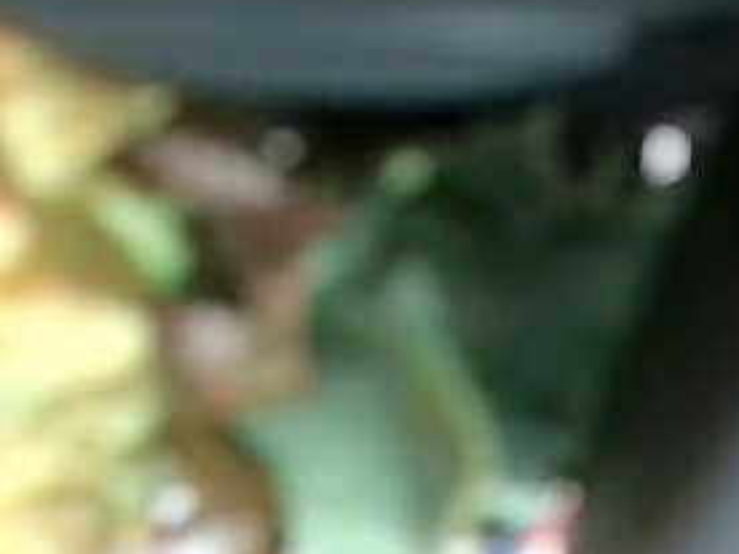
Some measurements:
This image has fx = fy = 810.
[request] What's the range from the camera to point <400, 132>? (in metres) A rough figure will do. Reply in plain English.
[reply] Somewhere near 0.10 m.
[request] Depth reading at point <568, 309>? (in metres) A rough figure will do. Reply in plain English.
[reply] Point <568, 309> sits about 0.10 m away.
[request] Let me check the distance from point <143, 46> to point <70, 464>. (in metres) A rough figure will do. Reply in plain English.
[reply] Estimated: 0.07 m.
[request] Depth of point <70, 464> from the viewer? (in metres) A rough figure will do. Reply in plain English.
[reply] It's about 0.11 m away.
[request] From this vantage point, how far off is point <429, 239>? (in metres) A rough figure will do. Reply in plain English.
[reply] Estimated at 0.10 m.
